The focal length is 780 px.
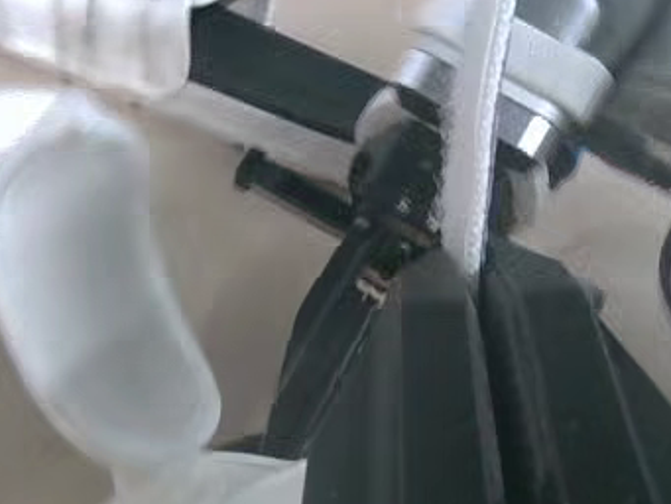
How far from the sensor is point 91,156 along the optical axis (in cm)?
16.5

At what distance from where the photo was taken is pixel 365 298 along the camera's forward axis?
8.48 inches

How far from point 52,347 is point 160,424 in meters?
0.027

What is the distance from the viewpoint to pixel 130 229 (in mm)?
173

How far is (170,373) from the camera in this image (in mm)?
170

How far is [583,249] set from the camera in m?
0.373

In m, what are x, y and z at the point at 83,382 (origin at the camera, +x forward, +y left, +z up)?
(0.155, 0.048, -0.025)

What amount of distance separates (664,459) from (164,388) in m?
0.125

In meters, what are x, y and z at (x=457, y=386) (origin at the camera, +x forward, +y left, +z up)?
(0.064, -0.010, -0.011)

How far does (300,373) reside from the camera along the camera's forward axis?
196 millimetres

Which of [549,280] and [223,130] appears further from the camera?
[223,130]

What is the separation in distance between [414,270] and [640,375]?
2.6 cm

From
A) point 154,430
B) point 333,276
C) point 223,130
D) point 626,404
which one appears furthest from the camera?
point 223,130

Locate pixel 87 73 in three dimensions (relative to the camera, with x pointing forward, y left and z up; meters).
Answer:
(0.336, 0.104, 0.075)

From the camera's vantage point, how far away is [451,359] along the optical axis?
0.067m

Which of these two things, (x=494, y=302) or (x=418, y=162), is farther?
(x=418, y=162)

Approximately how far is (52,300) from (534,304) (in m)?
0.112

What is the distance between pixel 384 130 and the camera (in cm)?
23.2

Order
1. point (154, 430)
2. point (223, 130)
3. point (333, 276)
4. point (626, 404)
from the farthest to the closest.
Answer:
point (223, 130), point (333, 276), point (154, 430), point (626, 404)

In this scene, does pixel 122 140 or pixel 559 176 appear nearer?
pixel 122 140

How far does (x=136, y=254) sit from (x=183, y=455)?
0.044 meters

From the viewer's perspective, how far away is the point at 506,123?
0.211 m

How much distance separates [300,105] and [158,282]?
167mm
